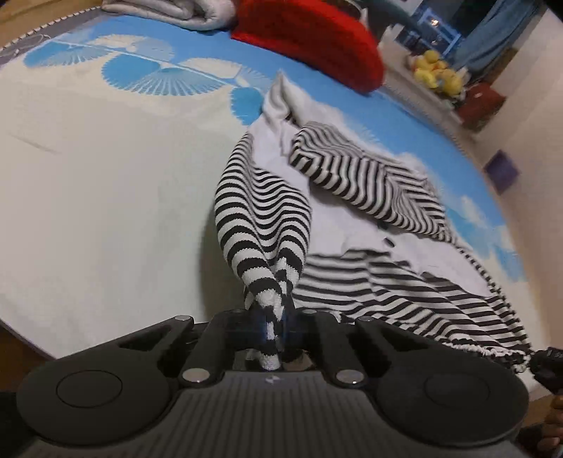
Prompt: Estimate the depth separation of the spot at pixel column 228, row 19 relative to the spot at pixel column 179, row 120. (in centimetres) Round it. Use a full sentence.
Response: The range offset of the spot at pixel column 228, row 19 beyond the spot at pixel column 179, row 120 is 31 cm.

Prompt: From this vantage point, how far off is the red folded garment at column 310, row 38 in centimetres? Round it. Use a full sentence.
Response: The camera is separated from the red folded garment at column 310, row 38 by 67 cm.

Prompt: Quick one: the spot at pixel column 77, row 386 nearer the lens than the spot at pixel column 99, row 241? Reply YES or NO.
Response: YES

